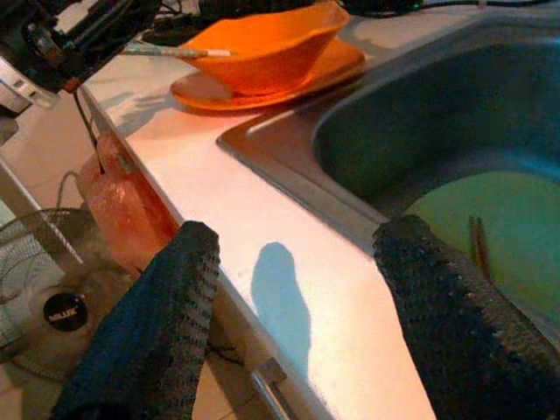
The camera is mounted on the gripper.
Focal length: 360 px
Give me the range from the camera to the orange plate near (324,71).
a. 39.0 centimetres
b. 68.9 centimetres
a. 39.0 centimetres
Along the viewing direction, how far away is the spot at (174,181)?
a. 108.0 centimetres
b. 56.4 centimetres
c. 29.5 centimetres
c. 29.5 centimetres
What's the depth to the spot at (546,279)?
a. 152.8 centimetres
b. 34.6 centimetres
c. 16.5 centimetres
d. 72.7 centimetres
b. 34.6 centimetres
